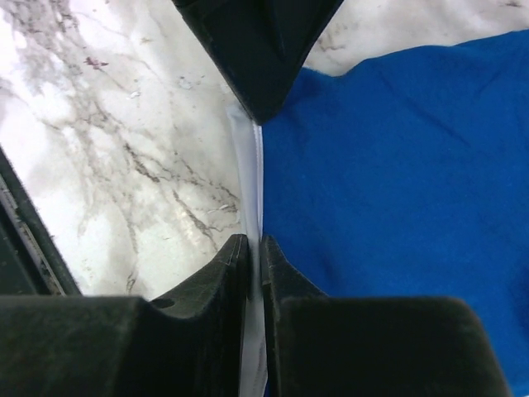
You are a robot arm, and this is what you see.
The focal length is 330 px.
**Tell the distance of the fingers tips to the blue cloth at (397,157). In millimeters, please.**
Roughly 85 millimeters

